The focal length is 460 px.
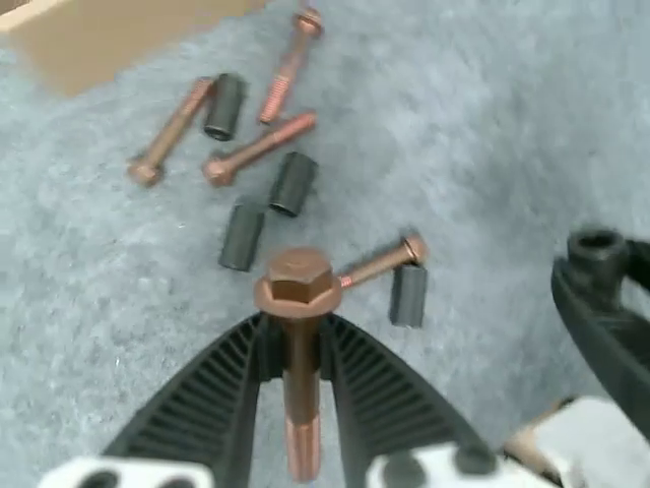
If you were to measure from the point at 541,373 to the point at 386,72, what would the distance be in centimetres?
20.9

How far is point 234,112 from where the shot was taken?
0.869ft

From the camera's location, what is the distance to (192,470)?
7.4cm

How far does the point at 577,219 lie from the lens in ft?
0.97

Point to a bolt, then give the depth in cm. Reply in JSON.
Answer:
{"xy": [297, 295], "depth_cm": 10.8}

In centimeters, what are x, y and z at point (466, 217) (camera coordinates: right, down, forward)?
(8.9, -1.8, 28.6)

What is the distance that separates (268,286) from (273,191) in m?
0.16

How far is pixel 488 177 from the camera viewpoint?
0.29 m

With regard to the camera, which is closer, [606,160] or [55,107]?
[55,107]

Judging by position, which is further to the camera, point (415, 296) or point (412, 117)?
point (412, 117)

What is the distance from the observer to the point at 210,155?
0.27 meters

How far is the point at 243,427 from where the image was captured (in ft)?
0.30

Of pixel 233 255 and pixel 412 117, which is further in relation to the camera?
pixel 412 117

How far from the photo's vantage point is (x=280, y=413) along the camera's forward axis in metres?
0.25

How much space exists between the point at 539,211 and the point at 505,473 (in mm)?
254

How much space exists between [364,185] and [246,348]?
187mm

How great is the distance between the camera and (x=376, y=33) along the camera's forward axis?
0.977 ft

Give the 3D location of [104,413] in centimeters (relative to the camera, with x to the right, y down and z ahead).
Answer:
(-11.5, 8.8, 24.2)
